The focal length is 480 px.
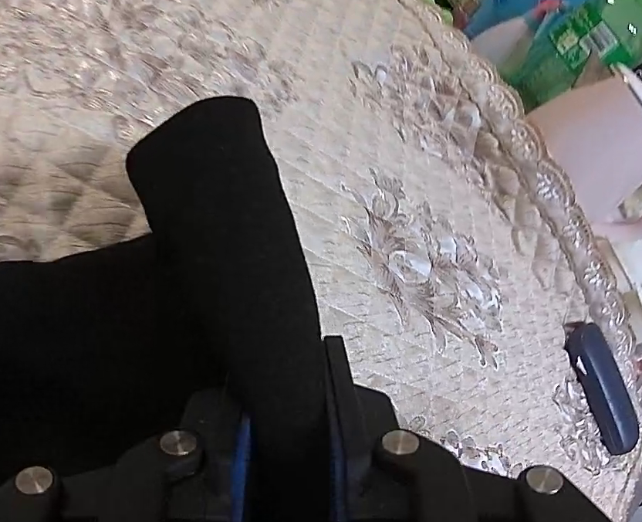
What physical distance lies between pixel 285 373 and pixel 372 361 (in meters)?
0.18

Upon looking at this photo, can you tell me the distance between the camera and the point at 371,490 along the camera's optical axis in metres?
0.08

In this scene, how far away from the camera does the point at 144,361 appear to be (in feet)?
0.59

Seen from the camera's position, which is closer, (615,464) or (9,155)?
(9,155)

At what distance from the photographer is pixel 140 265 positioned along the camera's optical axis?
7.71 inches

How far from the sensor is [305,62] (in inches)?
15.25

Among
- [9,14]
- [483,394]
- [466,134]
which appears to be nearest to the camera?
[9,14]

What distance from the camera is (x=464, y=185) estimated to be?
17.70 inches

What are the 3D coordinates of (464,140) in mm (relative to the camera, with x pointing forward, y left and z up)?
(469, -151, 123)

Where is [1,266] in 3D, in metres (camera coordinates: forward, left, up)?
(0.161, 0.129, -0.004)

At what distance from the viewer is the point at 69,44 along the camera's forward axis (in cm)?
24.3

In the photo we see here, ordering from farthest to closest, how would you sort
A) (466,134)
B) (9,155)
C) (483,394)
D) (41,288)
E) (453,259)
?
(466,134) → (453,259) → (483,394) → (9,155) → (41,288)

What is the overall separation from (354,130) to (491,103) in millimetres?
181

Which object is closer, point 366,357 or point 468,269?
point 366,357

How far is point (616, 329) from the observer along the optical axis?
0.45 metres

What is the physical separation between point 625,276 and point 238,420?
474 mm

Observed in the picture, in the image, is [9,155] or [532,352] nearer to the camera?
[9,155]

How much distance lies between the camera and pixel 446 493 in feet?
0.23

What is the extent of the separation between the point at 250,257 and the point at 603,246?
44.9cm

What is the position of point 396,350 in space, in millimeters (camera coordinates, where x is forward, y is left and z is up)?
(292, -47, -57)

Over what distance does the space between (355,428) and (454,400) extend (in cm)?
23.4

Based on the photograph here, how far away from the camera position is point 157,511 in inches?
2.50

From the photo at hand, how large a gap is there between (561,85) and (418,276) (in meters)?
0.33
